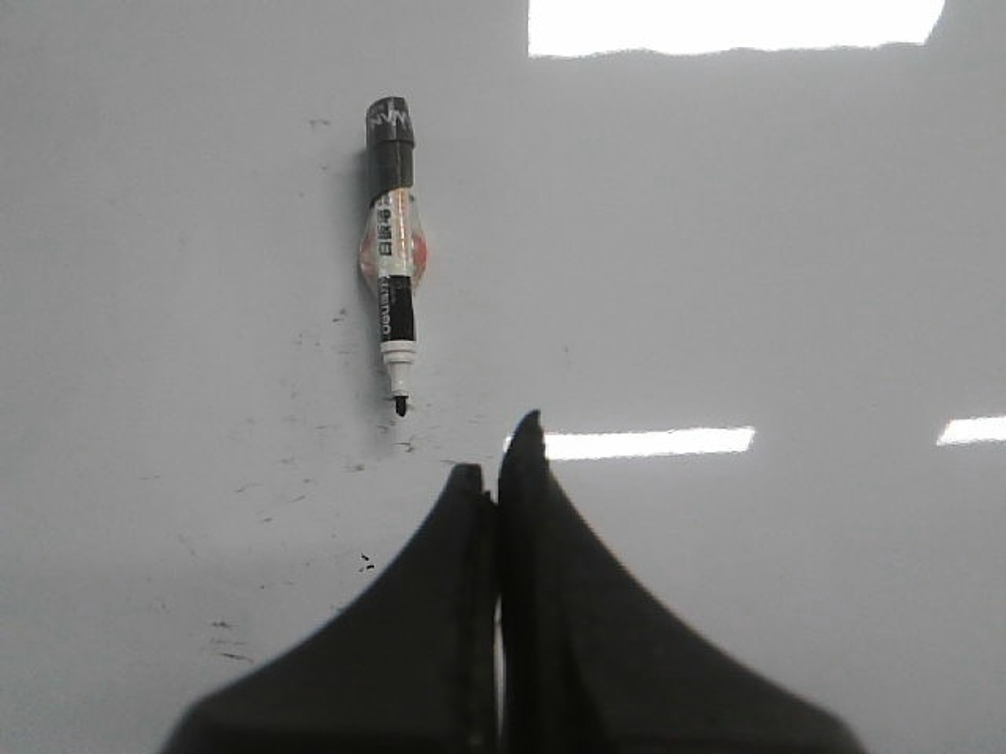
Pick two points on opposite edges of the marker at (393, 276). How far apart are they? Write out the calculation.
Physical span ≈ 12.9 cm
Endpoints: (393, 98), (393, 398)
Span in the image = 398 − 98 = 300 px
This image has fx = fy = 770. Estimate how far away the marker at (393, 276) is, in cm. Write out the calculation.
Depth = focal length × physical span / span in the image = 770 × 12.9 / 300 = 33.1 cm
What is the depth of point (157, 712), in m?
0.306
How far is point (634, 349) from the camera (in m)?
0.348
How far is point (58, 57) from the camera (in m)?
0.355
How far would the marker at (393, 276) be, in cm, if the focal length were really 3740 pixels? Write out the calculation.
Depth = focal length × physical span / span in the image = 3740 × 12.9 / 300 = 160.8 cm
